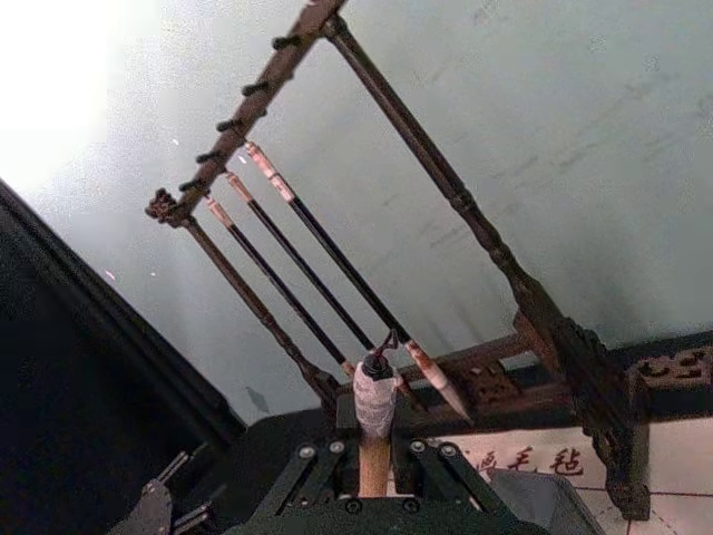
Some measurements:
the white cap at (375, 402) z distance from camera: 140 millimetres.
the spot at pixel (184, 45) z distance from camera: 465 millimetres.
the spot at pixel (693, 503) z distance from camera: 240 millimetres.
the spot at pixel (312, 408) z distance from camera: 795 millimetres.
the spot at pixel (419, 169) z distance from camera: 398 millimetres.
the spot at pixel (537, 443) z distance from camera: 351 millimetres.
